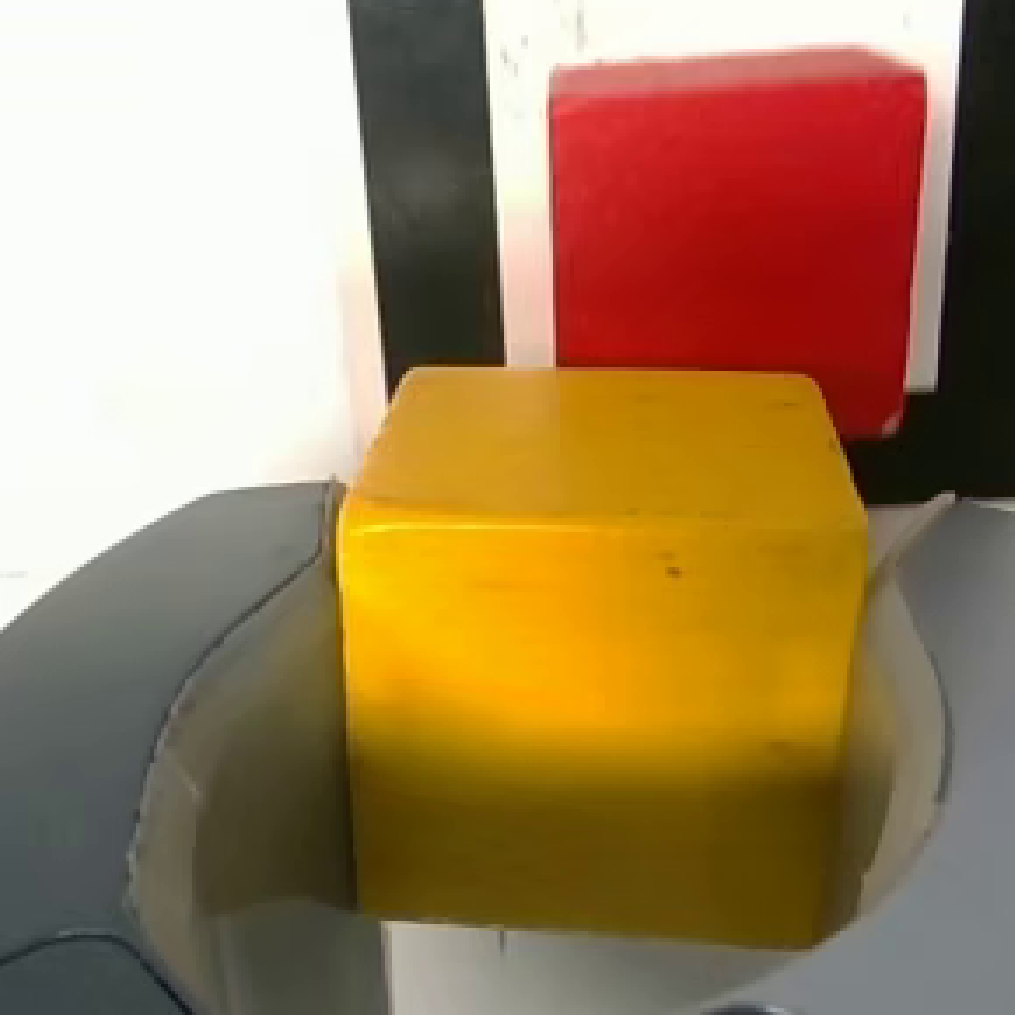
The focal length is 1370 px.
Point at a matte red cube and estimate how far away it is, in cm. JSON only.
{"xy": [740, 236], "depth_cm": 14.8}
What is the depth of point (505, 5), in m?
0.181
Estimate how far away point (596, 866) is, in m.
0.113
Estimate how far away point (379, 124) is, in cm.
19.0
